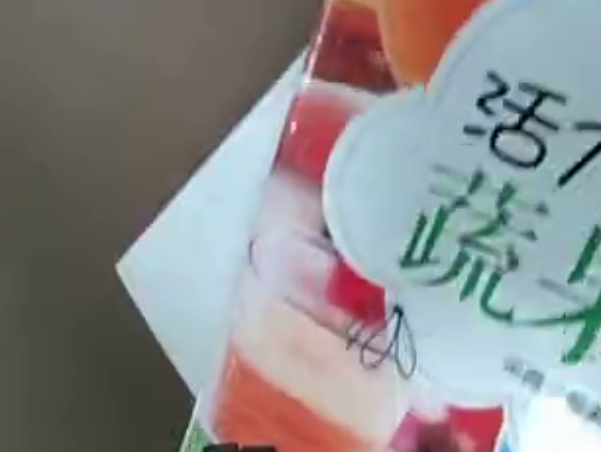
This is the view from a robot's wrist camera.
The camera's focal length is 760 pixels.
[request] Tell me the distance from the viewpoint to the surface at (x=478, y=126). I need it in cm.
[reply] 16.9 cm
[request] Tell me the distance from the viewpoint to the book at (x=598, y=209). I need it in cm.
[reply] 15.8 cm
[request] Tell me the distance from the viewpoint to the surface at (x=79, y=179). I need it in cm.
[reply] 30.9 cm
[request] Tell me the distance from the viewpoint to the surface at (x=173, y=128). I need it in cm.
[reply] 28.1 cm
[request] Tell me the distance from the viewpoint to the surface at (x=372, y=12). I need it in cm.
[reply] 17.7 cm
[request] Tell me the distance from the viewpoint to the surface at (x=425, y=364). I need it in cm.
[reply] 18.2 cm
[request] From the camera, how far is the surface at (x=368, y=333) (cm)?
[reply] 18.9 cm
